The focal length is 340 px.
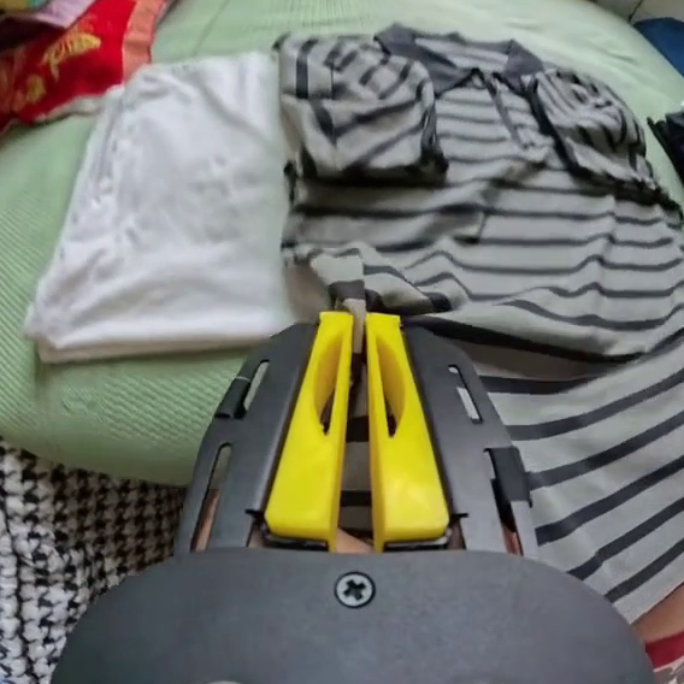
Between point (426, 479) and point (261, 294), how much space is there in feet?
0.756

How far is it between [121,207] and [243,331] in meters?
0.192

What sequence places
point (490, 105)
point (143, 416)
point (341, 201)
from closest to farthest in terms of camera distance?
point (143, 416) < point (341, 201) < point (490, 105)

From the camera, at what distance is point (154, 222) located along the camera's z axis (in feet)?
0.921

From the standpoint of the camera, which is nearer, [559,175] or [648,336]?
[648,336]

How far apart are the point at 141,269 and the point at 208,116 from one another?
195 mm

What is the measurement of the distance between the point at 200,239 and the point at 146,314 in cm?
8.2

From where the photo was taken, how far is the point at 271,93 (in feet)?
1.049

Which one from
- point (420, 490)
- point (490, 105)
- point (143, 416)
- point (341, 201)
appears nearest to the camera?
point (420, 490)

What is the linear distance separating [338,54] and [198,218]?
275mm

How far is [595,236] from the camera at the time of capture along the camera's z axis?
0.301 meters

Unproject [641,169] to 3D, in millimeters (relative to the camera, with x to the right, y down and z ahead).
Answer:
(438, -255, 333)

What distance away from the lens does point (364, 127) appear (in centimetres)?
29.5

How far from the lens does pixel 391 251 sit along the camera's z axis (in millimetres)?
287

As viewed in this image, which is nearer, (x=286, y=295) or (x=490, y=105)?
(x=286, y=295)

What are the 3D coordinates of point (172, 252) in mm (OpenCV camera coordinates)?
(-151, -79, 274)

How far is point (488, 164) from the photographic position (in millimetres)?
316

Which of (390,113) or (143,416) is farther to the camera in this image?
(390,113)

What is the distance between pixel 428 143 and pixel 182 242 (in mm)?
250

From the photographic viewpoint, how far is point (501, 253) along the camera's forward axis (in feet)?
0.952

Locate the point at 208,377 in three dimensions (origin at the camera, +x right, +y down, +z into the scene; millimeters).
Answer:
(-108, 29, 262)

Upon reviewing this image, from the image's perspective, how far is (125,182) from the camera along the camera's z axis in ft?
0.945

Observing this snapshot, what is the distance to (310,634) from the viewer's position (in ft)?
0.139
